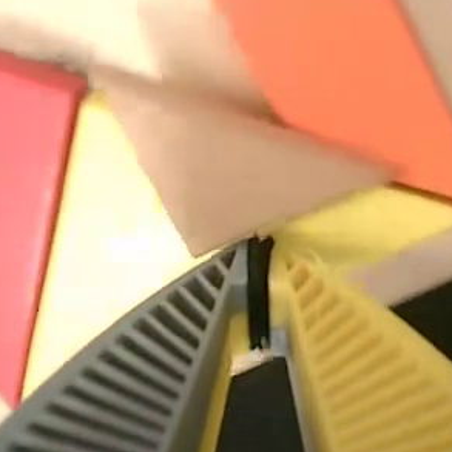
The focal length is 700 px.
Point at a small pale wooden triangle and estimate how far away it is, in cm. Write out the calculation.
Pixel: (233, 175)
Opposite edges: (191, 252), (246, 113)
Apparent span = sqrt((246 - 191)**2 + (252 - 113)**2) = 149 px
Actual span ~ 2.7 cm
Distance = focal length * actual span / apparent span = 700 * 2.7 / 149 = 12.7 cm
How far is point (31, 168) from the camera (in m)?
0.119
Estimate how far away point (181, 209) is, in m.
0.121
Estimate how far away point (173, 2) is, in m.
0.115
